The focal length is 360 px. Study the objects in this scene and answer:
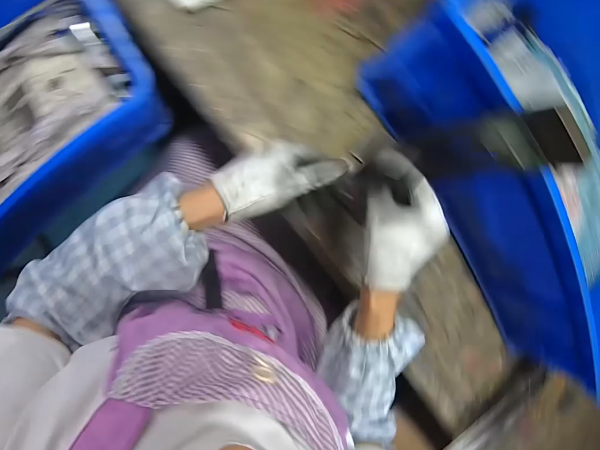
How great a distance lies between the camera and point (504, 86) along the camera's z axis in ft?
0.710

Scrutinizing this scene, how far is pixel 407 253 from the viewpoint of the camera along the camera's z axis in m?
0.282

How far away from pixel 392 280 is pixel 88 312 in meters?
0.279

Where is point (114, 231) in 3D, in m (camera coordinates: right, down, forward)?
(-0.165, 0.003, 0.285)

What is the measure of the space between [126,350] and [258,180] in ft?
0.575

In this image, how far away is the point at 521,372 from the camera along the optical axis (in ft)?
1.644

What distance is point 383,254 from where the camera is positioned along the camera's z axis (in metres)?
0.286

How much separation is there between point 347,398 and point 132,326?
0.251 metres

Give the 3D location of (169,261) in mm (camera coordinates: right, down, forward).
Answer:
(-109, 29, 281)

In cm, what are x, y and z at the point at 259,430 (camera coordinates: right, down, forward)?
(-3.0, 15.5, 23.4)

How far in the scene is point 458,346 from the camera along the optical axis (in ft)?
1.528

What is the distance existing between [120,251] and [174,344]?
0.325 feet

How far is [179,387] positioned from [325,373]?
0.664 feet

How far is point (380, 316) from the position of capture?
0.318 m

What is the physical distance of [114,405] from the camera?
0.182 meters

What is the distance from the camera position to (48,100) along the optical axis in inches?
15.28

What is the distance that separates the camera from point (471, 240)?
0.427 metres
